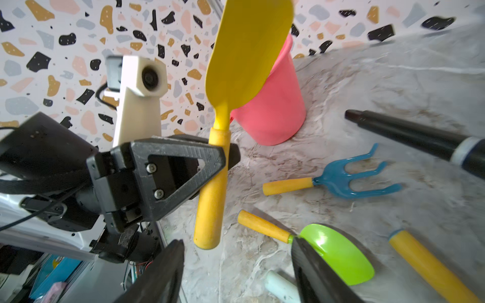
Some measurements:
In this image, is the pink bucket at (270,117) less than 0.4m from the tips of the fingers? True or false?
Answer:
true
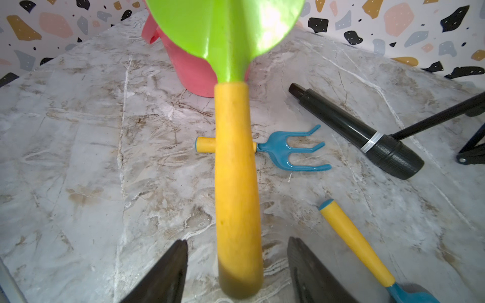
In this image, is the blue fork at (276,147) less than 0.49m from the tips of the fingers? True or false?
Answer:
true
